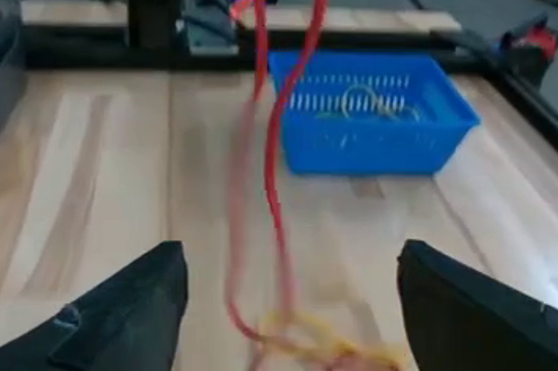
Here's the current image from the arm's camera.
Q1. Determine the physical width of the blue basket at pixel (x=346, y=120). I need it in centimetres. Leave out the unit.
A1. 14.8

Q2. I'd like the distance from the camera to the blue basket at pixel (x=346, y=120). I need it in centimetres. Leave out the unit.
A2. 37.4

